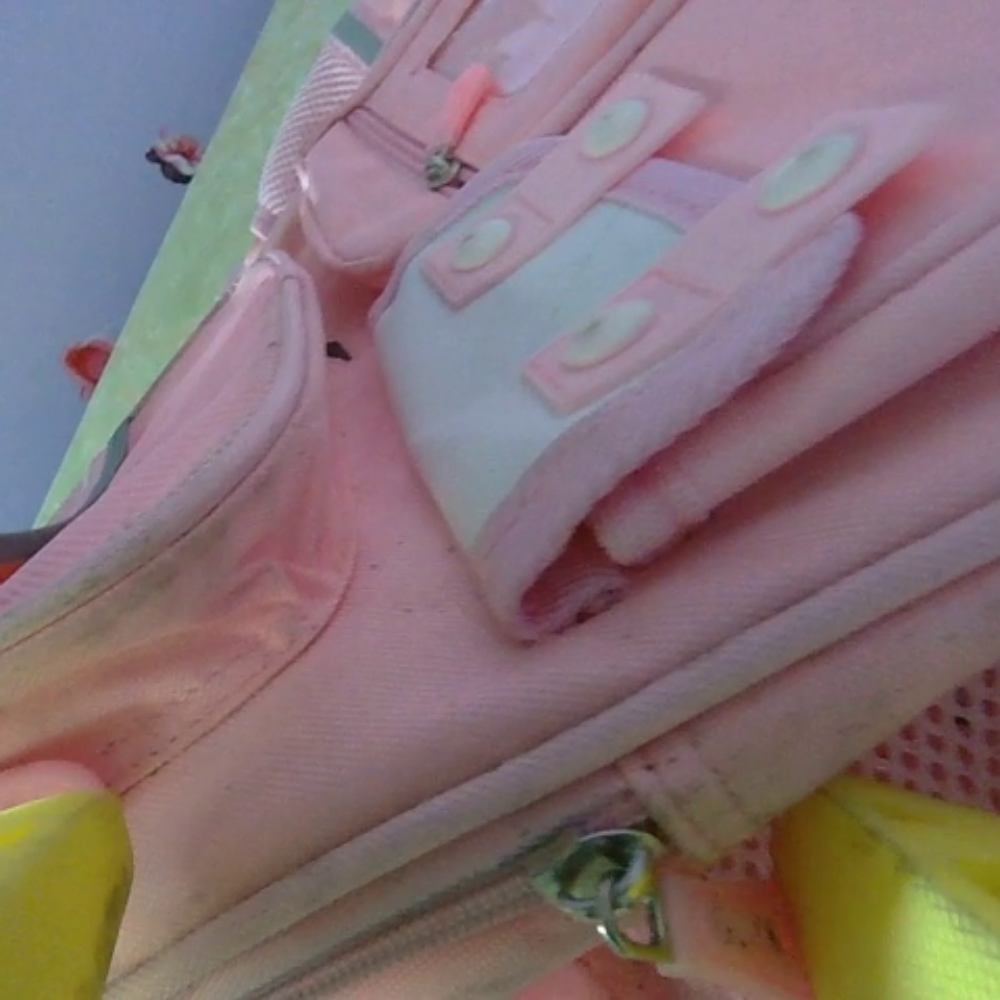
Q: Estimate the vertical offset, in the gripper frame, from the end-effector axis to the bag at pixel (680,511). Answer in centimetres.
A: up 3.3
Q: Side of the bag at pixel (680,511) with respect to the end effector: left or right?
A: right
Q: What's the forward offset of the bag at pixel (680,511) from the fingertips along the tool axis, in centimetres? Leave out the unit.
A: 1.2
